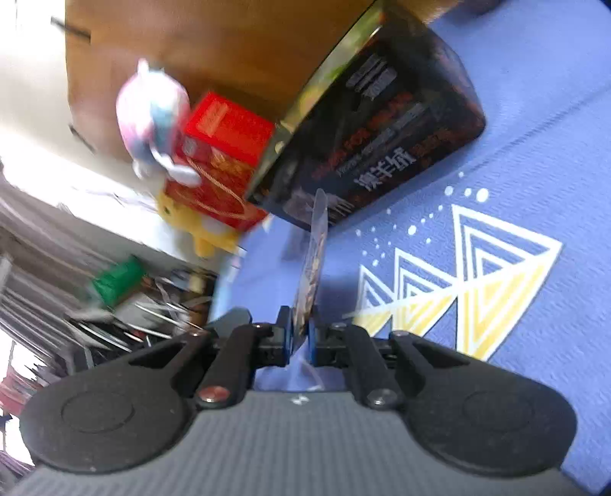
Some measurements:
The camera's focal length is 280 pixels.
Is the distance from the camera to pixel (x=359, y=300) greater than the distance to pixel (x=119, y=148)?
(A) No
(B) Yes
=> (A)
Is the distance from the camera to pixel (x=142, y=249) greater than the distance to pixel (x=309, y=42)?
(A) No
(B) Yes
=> (B)
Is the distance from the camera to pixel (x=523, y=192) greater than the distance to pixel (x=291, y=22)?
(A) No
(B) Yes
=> (A)
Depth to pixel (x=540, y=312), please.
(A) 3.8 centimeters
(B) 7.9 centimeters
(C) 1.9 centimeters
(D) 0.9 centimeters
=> (B)
